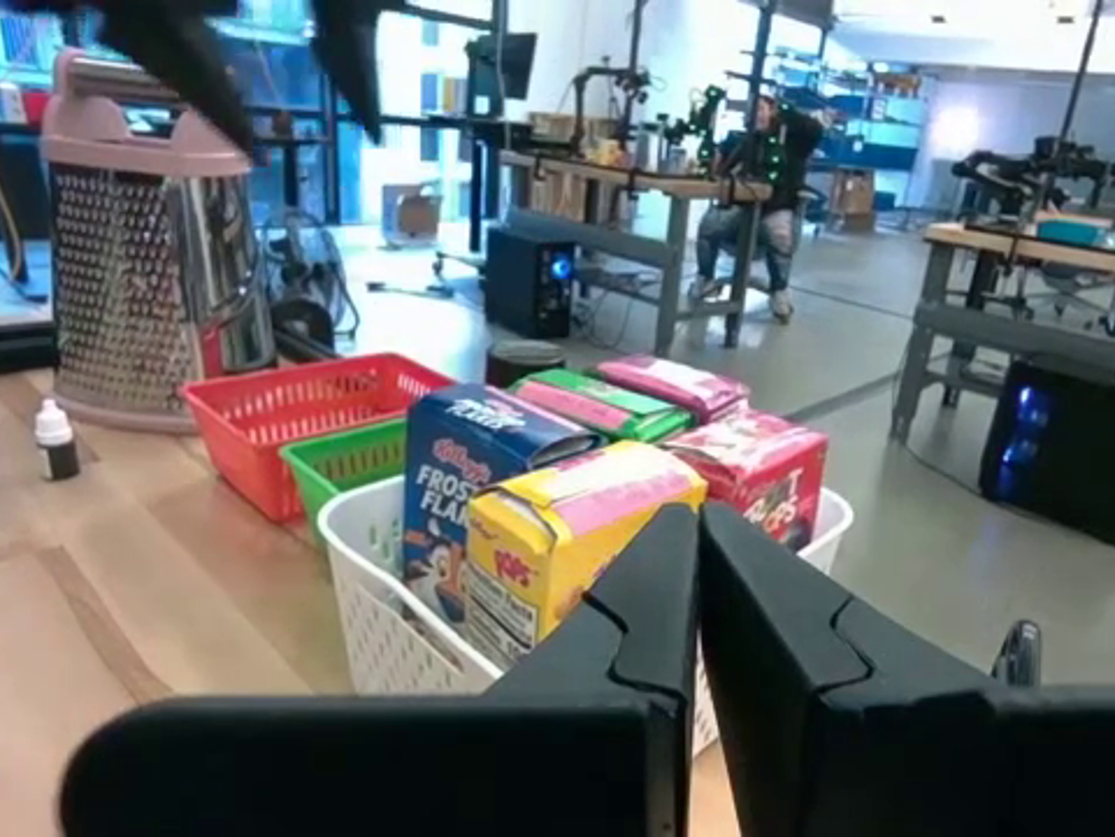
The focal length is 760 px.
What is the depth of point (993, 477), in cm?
210.9
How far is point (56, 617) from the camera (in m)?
0.343
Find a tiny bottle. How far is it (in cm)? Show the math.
Position in the image: (52, 426)
Opposite edges: (47, 398), (63, 478)
Size in the image = √((63 − 47)² + (478 − 398)²) = 82 px
True size ≈ 4.9 cm
Distance from the camera = focal length × true size ÷ size in the image = 760 × 4.9 ÷ 82 = 45.4 cm
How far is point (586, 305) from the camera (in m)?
3.466
